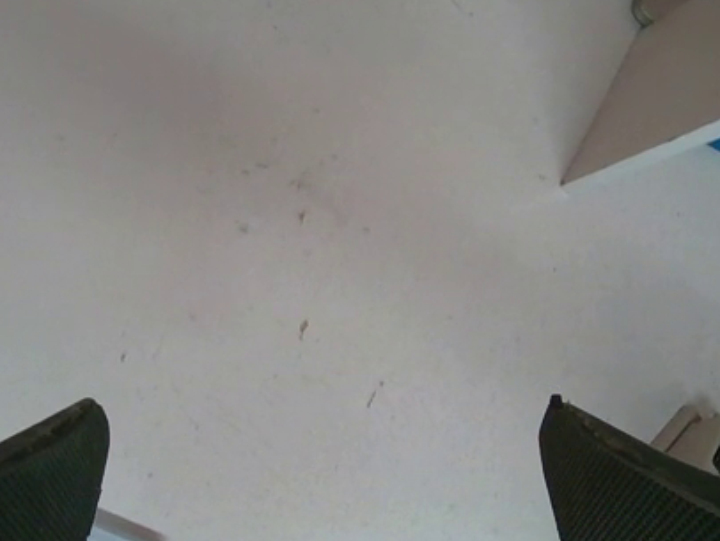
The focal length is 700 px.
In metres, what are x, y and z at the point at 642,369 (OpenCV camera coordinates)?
(0.193, 0.068, 0.479)

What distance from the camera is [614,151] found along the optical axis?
17.28 inches

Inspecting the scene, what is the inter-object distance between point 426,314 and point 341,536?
0.136 m

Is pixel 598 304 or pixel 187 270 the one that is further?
pixel 598 304

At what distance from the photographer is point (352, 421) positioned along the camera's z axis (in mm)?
385

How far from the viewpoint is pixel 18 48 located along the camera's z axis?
1.135 feet

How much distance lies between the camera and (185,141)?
0.373 meters

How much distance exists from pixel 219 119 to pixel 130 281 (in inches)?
3.99

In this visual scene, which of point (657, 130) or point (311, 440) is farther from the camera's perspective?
point (657, 130)

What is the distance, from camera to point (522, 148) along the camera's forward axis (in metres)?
0.466

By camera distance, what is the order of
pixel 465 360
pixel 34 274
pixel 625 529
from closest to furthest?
pixel 625 529
pixel 34 274
pixel 465 360

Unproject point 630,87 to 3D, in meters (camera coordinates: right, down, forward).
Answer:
(0.178, -0.120, 0.478)

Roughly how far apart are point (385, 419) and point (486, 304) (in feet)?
0.325

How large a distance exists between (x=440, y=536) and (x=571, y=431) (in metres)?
0.291

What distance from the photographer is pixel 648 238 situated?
1.638 feet

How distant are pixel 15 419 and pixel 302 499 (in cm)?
15.0

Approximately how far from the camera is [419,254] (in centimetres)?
42.1

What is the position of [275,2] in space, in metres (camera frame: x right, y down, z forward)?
(-0.049, -0.152, 0.409)

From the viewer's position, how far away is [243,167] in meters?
0.384

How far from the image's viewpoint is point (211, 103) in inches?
15.08

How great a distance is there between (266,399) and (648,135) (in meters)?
0.265

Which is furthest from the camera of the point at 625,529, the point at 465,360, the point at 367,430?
the point at 465,360
